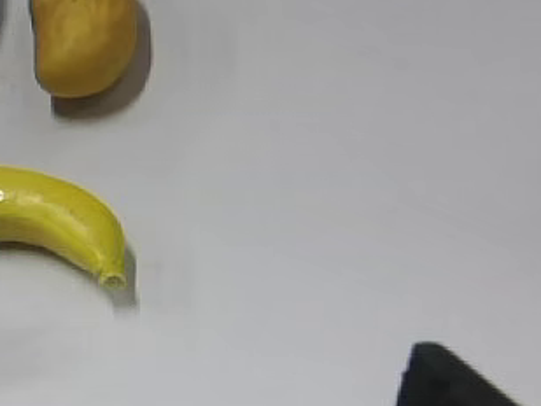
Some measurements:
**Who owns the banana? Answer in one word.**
Unknown

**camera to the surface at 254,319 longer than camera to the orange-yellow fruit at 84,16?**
No.

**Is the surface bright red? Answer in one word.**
No

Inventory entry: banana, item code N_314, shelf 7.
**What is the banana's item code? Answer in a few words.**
Item code N_314

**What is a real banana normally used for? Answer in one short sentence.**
It is normally eaten as food.

